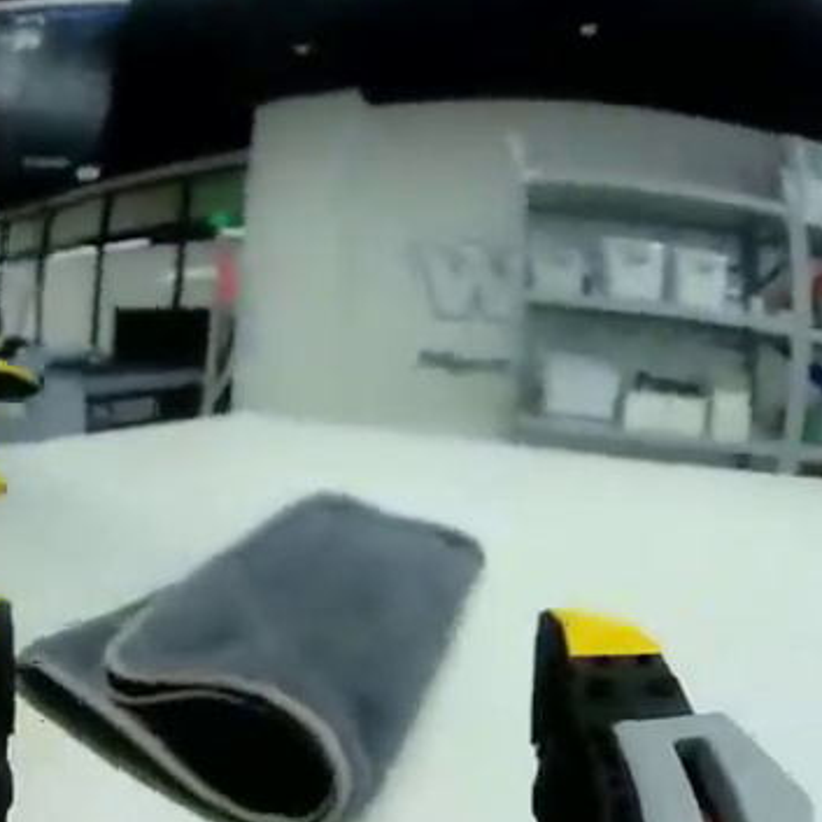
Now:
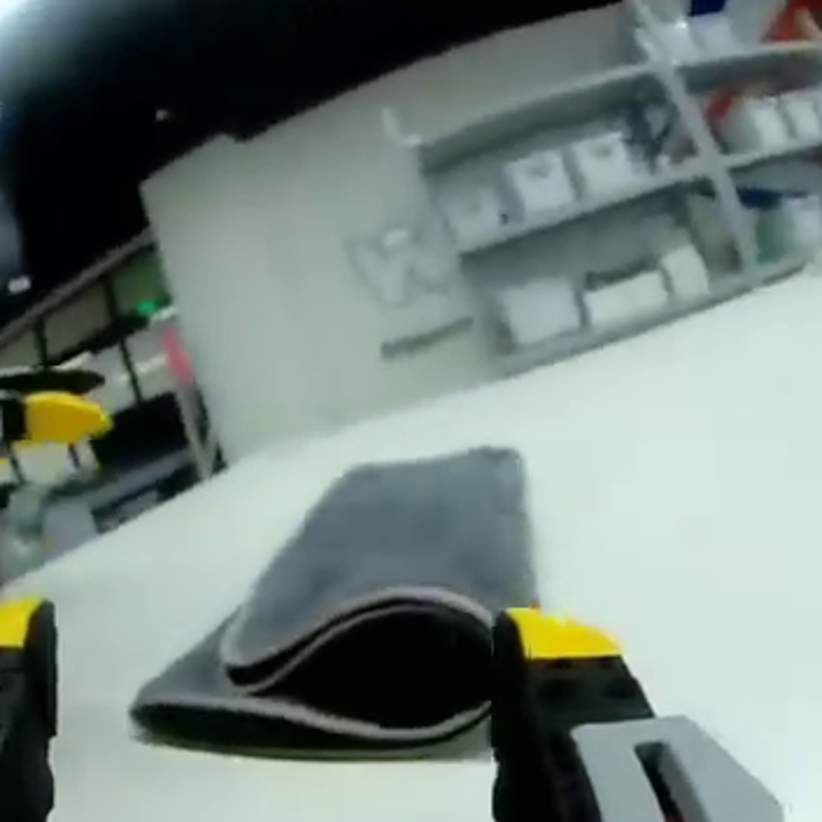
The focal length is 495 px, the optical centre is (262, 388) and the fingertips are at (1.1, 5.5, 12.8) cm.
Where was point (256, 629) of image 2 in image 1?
[144, 642]
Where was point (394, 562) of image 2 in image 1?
[297, 636]
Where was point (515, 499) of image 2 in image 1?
[451, 603]
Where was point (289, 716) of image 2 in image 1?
[145, 746]
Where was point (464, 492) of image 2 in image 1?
[406, 572]
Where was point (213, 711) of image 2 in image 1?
[80, 703]
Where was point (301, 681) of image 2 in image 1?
[163, 718]
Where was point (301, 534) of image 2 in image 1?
[242, 547]
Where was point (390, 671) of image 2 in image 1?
[241, 754]
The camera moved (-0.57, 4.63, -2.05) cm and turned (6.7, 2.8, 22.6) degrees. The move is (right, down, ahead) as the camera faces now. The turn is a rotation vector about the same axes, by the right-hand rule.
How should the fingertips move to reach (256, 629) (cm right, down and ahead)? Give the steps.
Match in image 1: (144, 642)
Lens distortion: too large to triangulate
Estimated depth ≈ 23.0 cm
Right of the camera ≈ -0.3 cm
Down from the camera ≈ 12.2 cm
From the fingertips = (right, down, depth) − fingertips = (-0.3, 12.2, 23.0) − (1.1, 5.5, 12.8) = (-1.4, 6.7, 10.2) cm
Is that point where the fingertips would close? no
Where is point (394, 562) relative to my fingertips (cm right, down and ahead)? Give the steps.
Match in image 1: (297, 636)
Lens distortion: too large to triangulate
Estimated depth ≈ 23.5 cm
Right of the camera ≈ 6.7 cm
Down from the camera ≈ 8.9 cm
From the fingertips = (right, down, depth) − fingertips = (6.7, 8.9, 23.5) − (1.1, 5.5, 12.8) = (5.6, 3.4, 10.7) cm
Is that point where the fingertips would close? no
